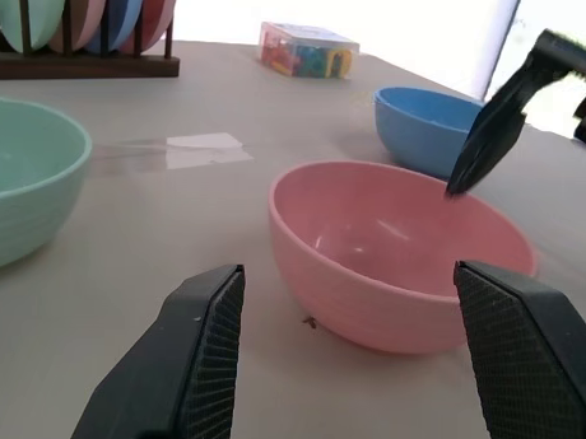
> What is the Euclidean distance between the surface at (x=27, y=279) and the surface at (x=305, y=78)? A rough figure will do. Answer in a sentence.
A straight line from the surface at (x=27, y=279) to the surface at (x=305, y=78) would be 551 mm long.
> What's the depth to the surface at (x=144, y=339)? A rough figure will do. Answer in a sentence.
Seen from the camera, the surface at (x=144, y=339) lies at a depth of 71 mm.
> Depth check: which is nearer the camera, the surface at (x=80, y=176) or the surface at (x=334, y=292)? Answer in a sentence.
Of the surface at (x=80, y=176) and the surface at (x=334, y=292), the one in front from the camera's view is the surface at (x=334, y=292).
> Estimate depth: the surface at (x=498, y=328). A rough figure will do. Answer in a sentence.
In camera coordinates, the surface at (x=498, y=328) has a depth of 81 mm.
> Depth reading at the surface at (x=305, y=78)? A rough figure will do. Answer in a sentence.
The estimated depth of the surface at (x=305, y=78) from the camera is 720 mm.
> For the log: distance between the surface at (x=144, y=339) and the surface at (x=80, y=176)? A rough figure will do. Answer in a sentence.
The real-world distance between the surface at (x=144, y=339) and the surface at (x=80, y=176) is approximately 194 mm.
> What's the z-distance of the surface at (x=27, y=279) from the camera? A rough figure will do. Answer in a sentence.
The camera is separated from the surface at (x=27, y=279) by 238 mm.
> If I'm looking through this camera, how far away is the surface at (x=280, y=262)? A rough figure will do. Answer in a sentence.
From where the picture was taken, the surface at (x=280, y=262) is about 228 mm away.
